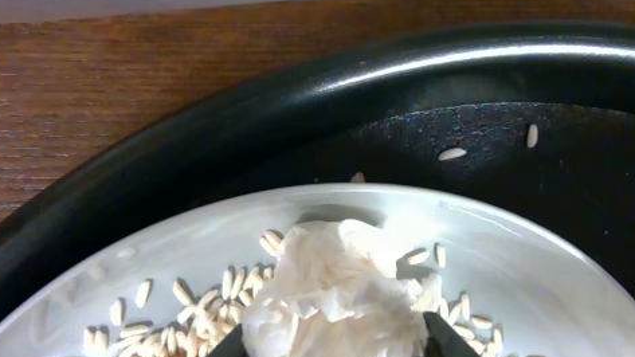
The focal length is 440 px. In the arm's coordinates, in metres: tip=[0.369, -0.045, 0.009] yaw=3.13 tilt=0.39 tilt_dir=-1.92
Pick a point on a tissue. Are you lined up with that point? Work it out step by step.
Tissue: pixel (324, 271)
Where the gripper would land: (342, 334)
Offset right in the image: about -0.005 m
Offset up in the image: about 0.016 m
Image right, in the arm's axes = (cos(yaw), sin(yaw)) = (cos(3.13), sin(3.13)) = (-1.000, 0.012)
Image up, in the arm's axes = (-sin(yaw), cos(yaw)) = (-0.012, -1.000)
Move = offset right * image right + offset up * image up = -0.005 * (-1.000, 0.012) + 0.016 * (-0.012, -1.000) = (0.005, -0.016) m
Goal = tip + move = (0.369, -0.045) + (0.005, -0.016) = (0.374, -0.061) m
Length of the move = sqrt(0.005^2 + (-0.016)^2) = 0.017 m
Lined up (within 0.02 m)? 0.017 < 0.02, so yes
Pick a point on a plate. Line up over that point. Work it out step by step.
Plate: pixel (547, 293)
Where the gripper would land: (342, 334)
Offset right in the image: about 0.053 m
Offset up in the image: about 0.005 m
Image right, in the arm's axes = (cos(yaw), sin(yaw)) = (cos(3.13), sin(3.13)) = (-1.000, 0.012)
Image up, in the arm's axes = (-sin(yaw), cos(yaw)) = (-0.012, -1.000)
Move = offset right * image right + offset up * image up = 0.053 * (-1.000, 0.012) + 0.005 * (-0.012, -1.000) = (-0.053, -0.004) m
Goal = tip + move = (0.369, -0.045) + (-0.053, -0.004) = (0.316, -0.049) m
Length of the move = sqrt((-0.053)^2 + (-0.004)^2) = 0.053 m
Lined up to begin with (within 0.02 m)? 0.053 >= 0.02, so no
